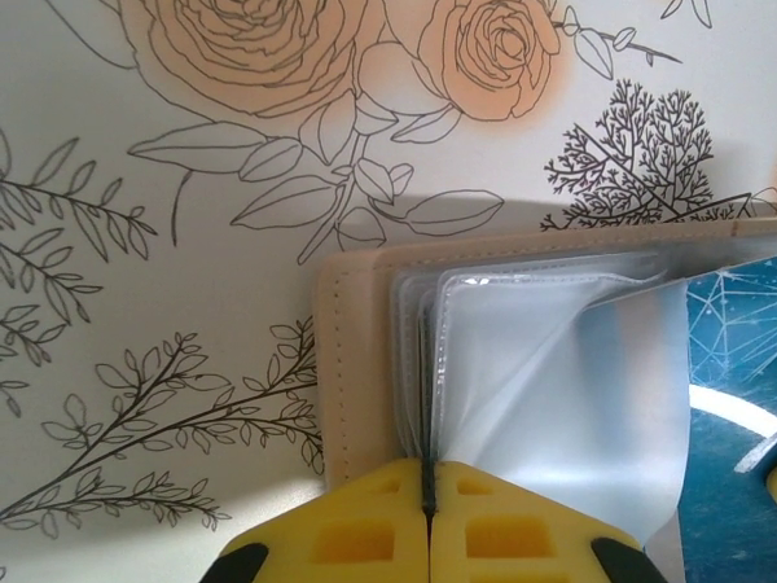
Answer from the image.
What's the approach distance from the fingertips to the card holder at 352,378? (Unit: centimetres) A rough figure will do. Digits only.
Answer:
1
do i go right to grab the card holder at 352,378? Yes or no?
Answer:
no
